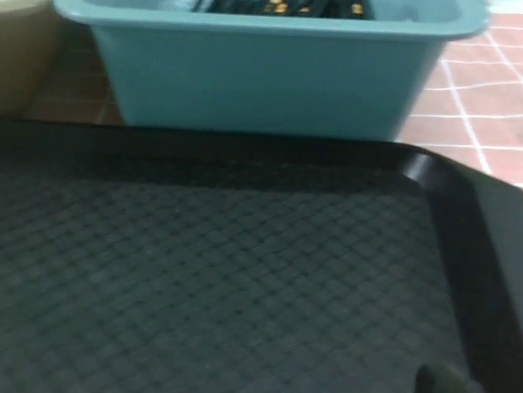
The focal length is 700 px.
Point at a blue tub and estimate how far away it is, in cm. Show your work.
Pixel: (314, 77)
Edge pixels: (96, 40), (449, 40)
Apparent size = 449 - 96 = 353 px
True size: about 18.5 cm
Depth = focal length * true size / apparent size = 700 * 18.5 / 353 = 36.7 cm
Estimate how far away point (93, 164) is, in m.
0.410
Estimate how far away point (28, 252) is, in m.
0.348
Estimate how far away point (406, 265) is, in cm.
35.4
